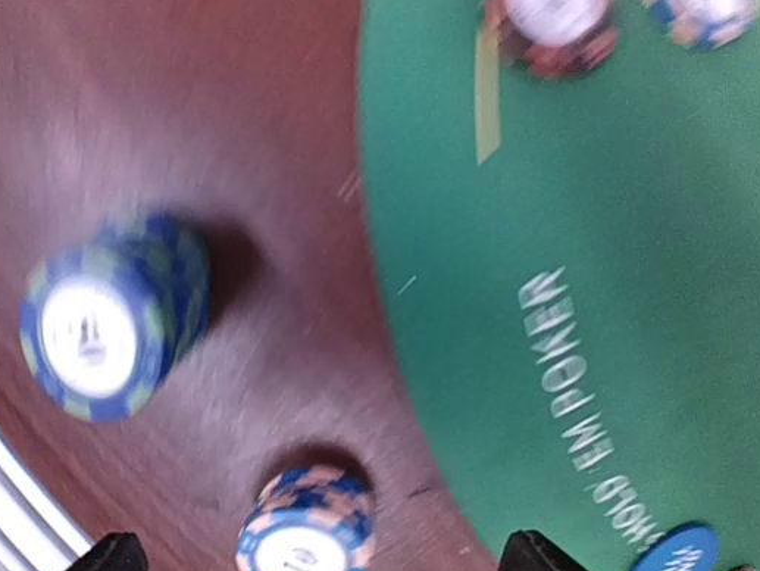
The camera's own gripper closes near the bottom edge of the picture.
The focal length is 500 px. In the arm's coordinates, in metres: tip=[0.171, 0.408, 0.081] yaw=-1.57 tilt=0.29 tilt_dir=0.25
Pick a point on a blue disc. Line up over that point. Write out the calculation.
Blue disc: pixel (676, 565)
Going straight down, the gripper lands at: (337, 446)
Offset right in the image ≈ 0.145 m
Offset up in the image ≈ -0.067 m
Image right, in the arm's axes = (cos(yaw), sin(yaw)) = (cos(-1.57), sin(-1.57)) = (0.001, -1.000)
Image up, in the arm's axes = (-sin(yaw), cos(yaw)) = (1.000, 0.001)
Move = offset right · image right + offset up · image up = 0.145 · (0.001, -1.000) + (-0.067) · (1.000, 0.001) = (-0.067, -0.145) m
Target = tip + move = (0.171, 0.408) + (-0.067, -0.145) = (0.104, 0.263) m
Distance to move = √((-0.067)² + (-0.145)²) = 0.160 m
Lined up to begin with (within 0.02 m)? 0.160 ≥ 0.02, so no
